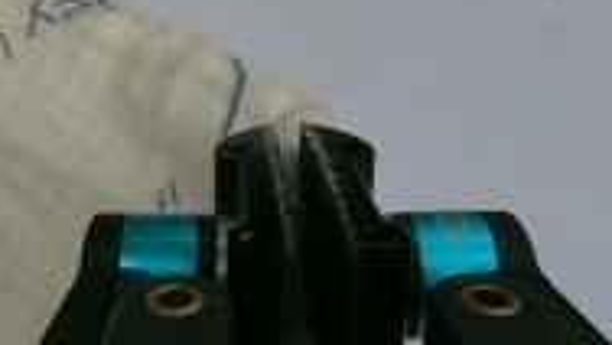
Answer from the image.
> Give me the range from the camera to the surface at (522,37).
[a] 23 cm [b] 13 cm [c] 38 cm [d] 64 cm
[a] 23 cm
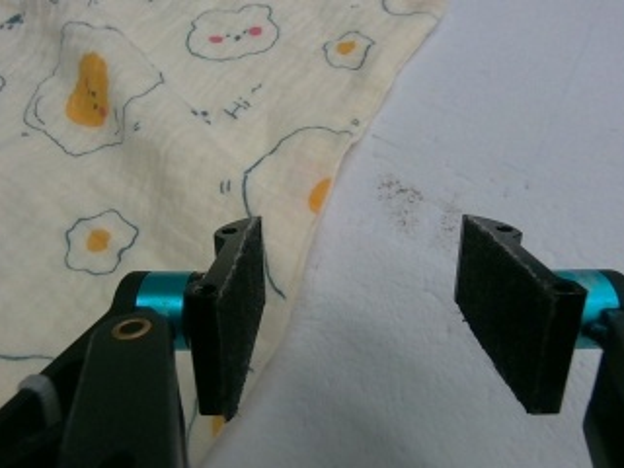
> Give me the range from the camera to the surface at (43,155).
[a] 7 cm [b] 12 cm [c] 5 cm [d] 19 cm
[d] 19 cm
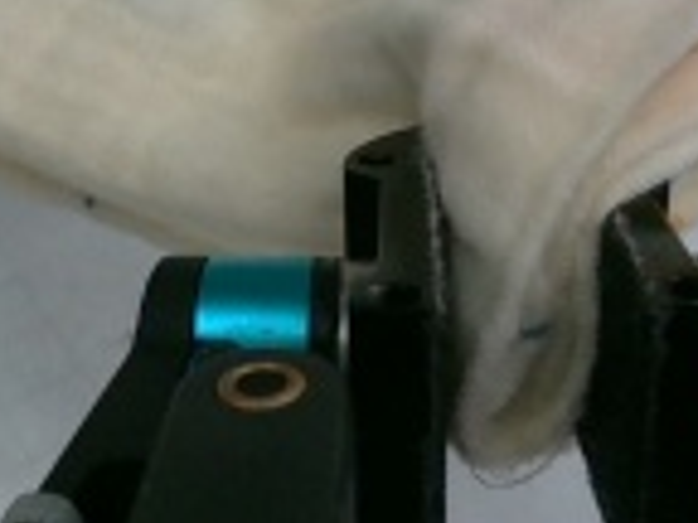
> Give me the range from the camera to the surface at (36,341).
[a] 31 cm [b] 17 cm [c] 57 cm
[a] 31 cm
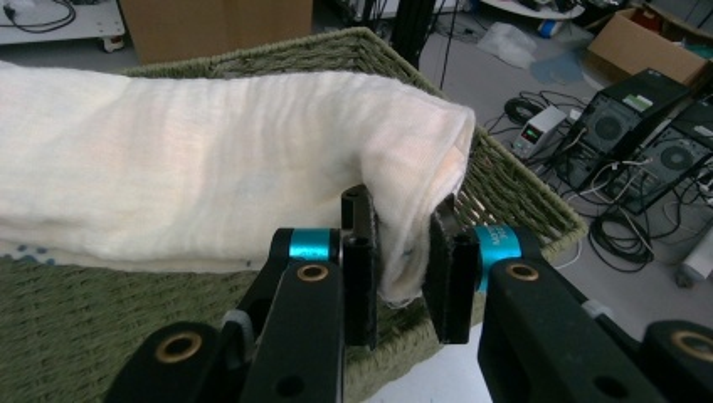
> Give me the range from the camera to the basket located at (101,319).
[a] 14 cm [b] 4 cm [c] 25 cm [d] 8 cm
[c] 25 cm
